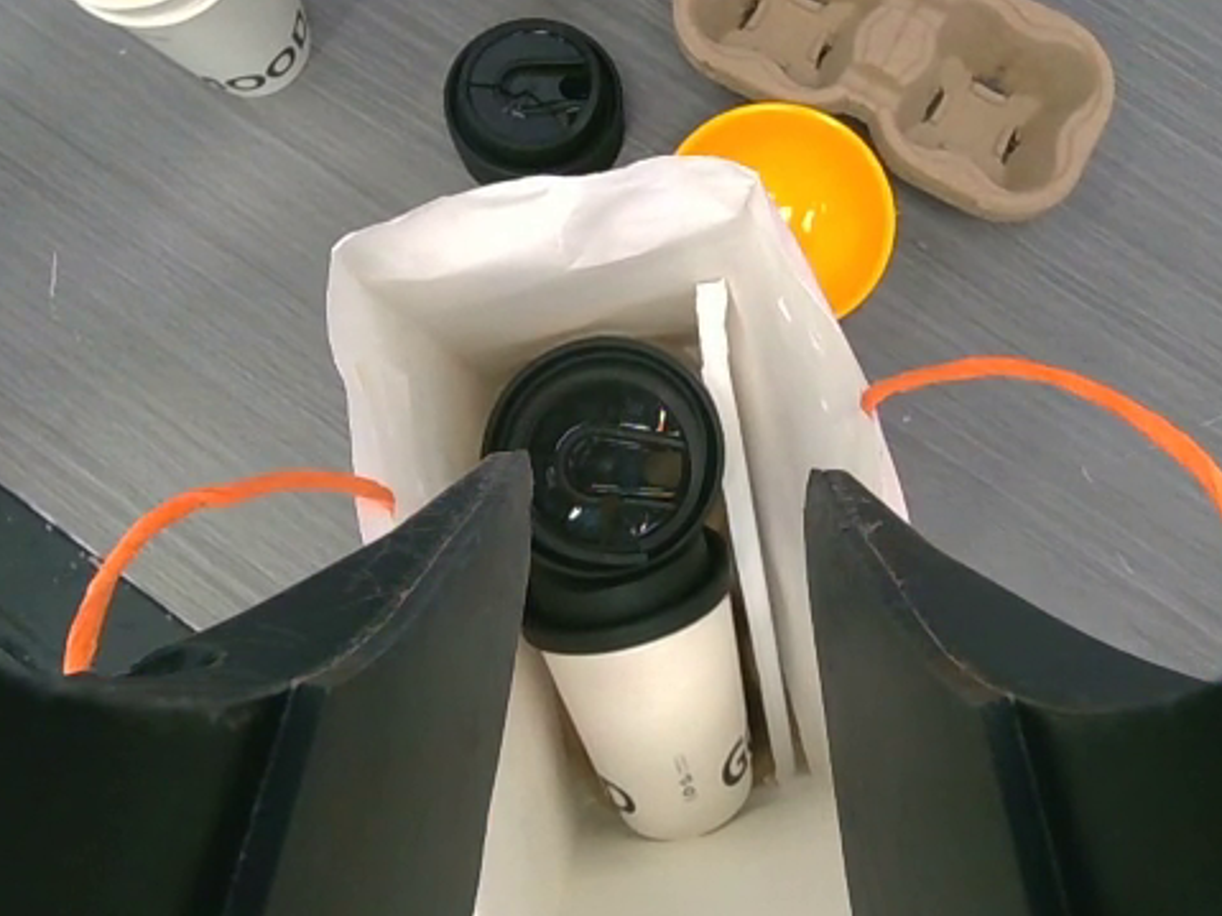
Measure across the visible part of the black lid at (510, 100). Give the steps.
Real size ≈ 8.8 cm
Edge pixels: (444, 107), (622, 89)
Size in pixels = sqrt((622 - 444)^2 + (107 - 89)^2) = 179 px
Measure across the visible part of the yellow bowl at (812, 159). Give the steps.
Real size ≈ 10.3 cm
Edge pixels: (734, 110), (886, 264)
Size in pixels = sqrt((886 - 734)^2 + (264 - 110)^2) = 216 px
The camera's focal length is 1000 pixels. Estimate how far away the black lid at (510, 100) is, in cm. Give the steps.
Depth = focal length * real size / size in pixels = 1000 * 8.8 / 179 = 49.2 cm
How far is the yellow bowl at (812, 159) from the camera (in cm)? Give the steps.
Depth = focal length * real size / size in pixels = 1000 * 10.3 / 216 = 47.7 cm
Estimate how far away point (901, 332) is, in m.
0.518
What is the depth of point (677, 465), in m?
0.360
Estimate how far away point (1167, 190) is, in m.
0.528
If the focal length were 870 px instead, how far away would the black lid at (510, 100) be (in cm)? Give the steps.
Depth = focal length * real size / size in pixels = 870 * 8.8 / 179 = 42.8 cm
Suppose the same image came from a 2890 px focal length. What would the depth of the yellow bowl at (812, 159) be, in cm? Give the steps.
Depth = focal length * real size / size in pixels = 2890 * 10.3 / 216 = 137.8 cm
